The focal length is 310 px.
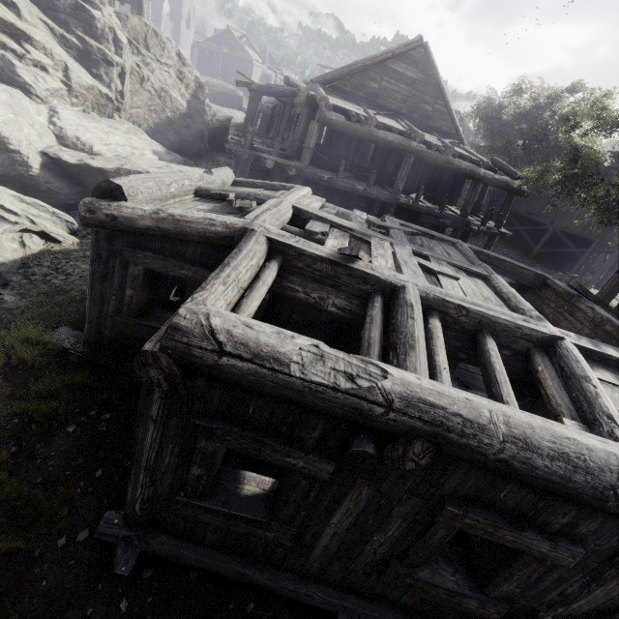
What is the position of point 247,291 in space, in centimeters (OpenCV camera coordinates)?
(-72, -21, 356)

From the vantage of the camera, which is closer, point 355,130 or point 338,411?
point 338,411

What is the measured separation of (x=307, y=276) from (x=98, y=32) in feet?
48.8

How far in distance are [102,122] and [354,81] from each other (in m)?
10.8

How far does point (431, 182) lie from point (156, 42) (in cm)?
1649

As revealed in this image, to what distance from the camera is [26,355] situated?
5.10 meters

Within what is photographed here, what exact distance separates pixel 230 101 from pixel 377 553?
46215 mm

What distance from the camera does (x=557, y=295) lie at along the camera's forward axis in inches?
299

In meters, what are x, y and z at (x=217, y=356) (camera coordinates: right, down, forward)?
(-0.71, 0.36, 2.39)

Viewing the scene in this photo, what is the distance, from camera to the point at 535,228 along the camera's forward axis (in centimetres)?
2675

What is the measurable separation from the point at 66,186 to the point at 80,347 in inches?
263

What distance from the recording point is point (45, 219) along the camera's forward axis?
8.20m

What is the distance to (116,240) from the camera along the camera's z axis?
4656 millimetres

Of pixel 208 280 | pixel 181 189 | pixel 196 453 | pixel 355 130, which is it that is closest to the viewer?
pixel 196 453

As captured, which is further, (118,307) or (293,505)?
(118,307)

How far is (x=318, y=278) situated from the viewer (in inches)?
170

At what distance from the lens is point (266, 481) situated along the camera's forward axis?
358 cm

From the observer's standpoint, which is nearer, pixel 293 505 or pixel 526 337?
pixel 293 505

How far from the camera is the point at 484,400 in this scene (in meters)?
2.62

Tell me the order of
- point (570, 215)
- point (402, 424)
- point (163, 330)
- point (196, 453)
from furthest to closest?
point (570, 215) > point (196, 453) > point (163, 330) > point (402, 424)

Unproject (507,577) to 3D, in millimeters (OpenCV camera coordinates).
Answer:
(1982, 2690, 3102)

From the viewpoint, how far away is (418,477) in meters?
2.75

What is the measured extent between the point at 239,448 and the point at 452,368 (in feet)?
18.9
